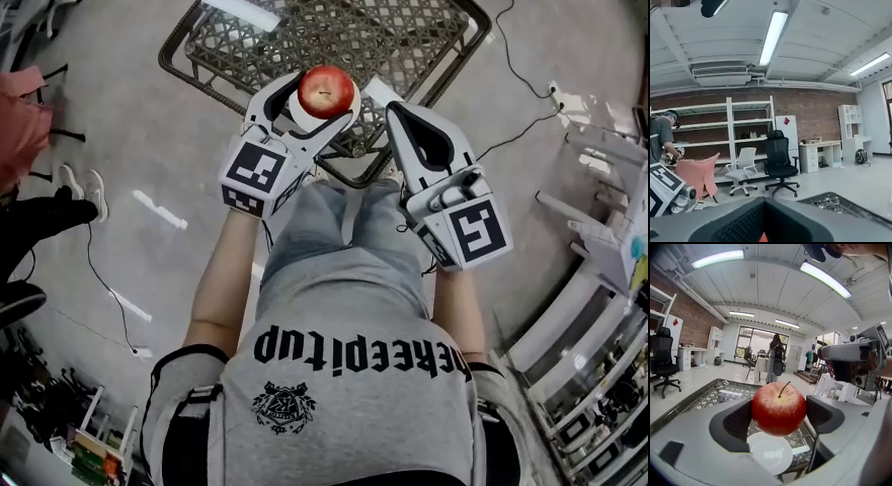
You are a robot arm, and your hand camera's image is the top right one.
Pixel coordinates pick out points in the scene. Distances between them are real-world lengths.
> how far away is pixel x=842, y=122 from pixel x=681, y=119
4.25 meters
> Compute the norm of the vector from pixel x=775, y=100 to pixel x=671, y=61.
2.47 meters
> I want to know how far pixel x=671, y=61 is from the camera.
1.81 meters
